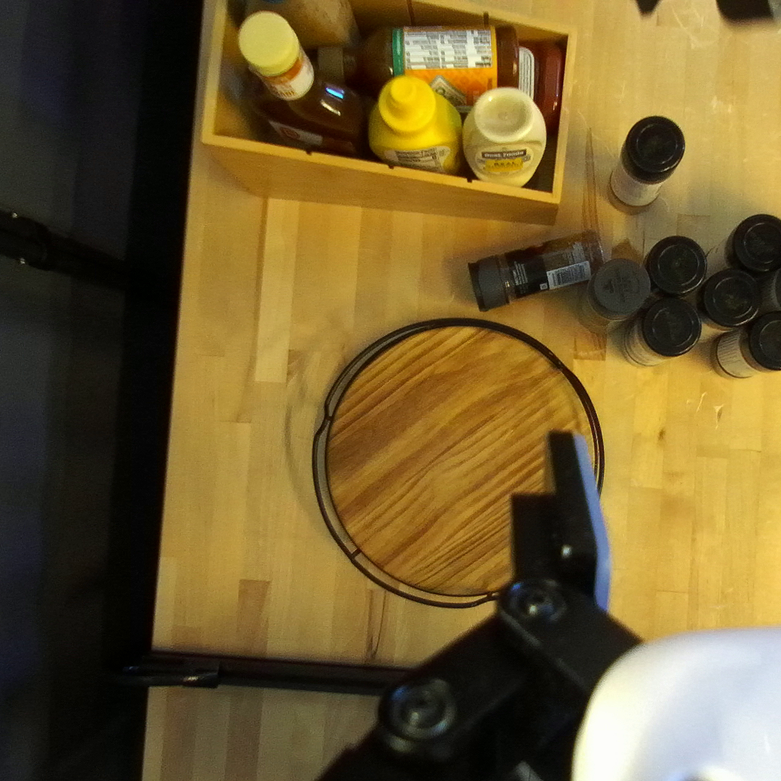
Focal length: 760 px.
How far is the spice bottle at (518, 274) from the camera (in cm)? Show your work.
True span ≈ 11.5 cm
Edge pixels: (473, 288), (602, 249)
Apparent span = √((602 − 473)² + (288 − 249)²) = 135 px
Depth = focal length × true span / apparent span = 760 × 11.5 / 135 = 64.7 cm
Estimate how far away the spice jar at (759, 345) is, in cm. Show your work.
True span ≈ 3.9 cm
Edge pixels: (754, 320), (765, 371)
Apparent span = √((765 − 754)² + (371 − 320)²) = 52 px
Depth = focal length × true span / apparent span = 760 × 3.9 / 52 = 57.0 cm
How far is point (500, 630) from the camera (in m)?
0.105
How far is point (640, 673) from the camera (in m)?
0.078
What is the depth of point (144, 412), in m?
0.907
